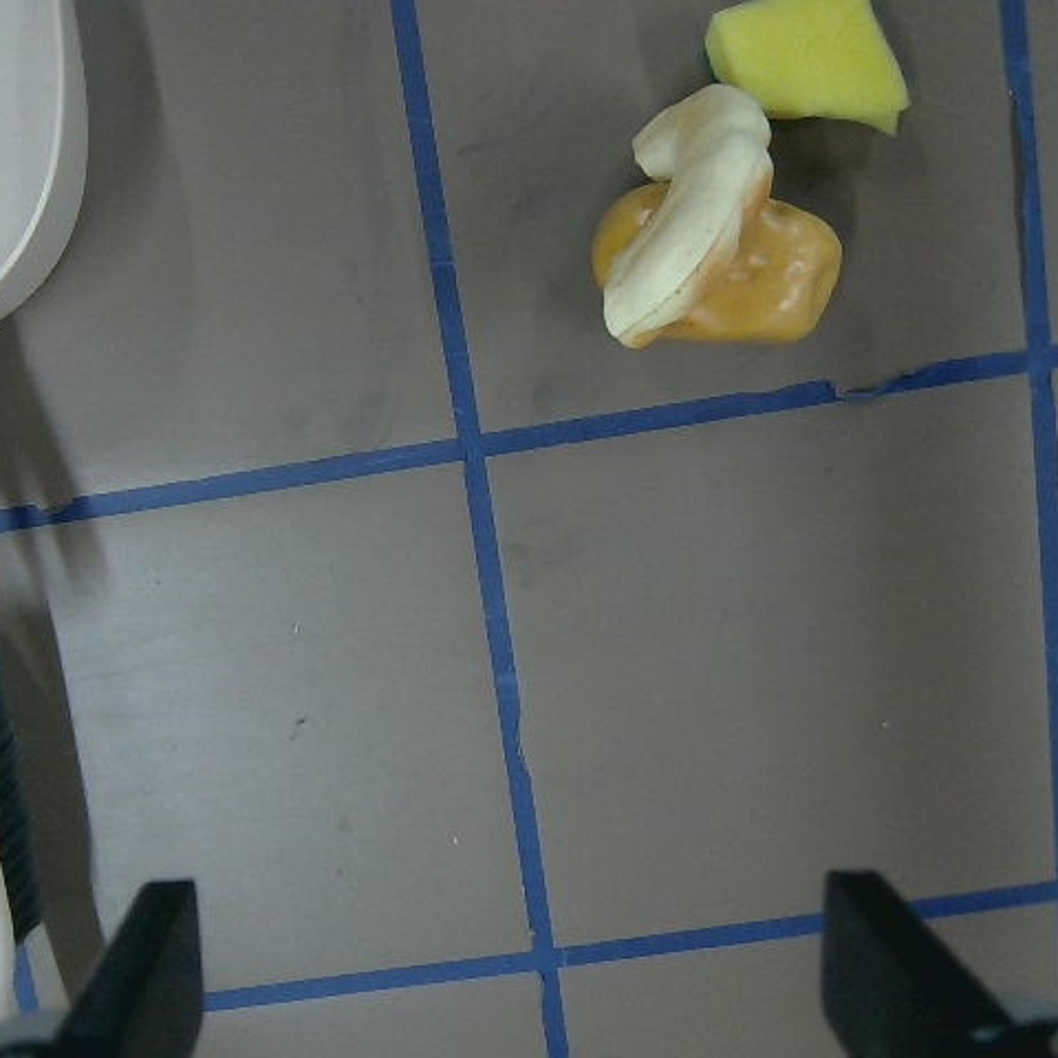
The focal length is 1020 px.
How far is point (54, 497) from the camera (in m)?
0.441
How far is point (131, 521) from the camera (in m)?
0.441
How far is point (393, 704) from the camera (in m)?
0.451
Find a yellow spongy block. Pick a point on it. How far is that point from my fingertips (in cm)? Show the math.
Where the fingertips would meet: pixel (508, 901), depth: about 16.0 cm
Yellow spongy block: pixel (805, 62), depth: about 37.6 cm
Forward = object depth - fingertip depth = 37.6 - 16.0 = 21.6 cm
Right of the fingertips: about 12.6 cm
Down from the fingertips: about -23.1 cm
Distance = sqrt(forward^2 + right^2 + down^2) = sqrt(21.6^2 + 12.6^2 + (-23.1)^2) = 34.0 cm
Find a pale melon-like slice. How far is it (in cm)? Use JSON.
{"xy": [695, 188], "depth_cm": 33.7}
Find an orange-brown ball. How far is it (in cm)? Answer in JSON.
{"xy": [750, 276], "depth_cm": 36.8}
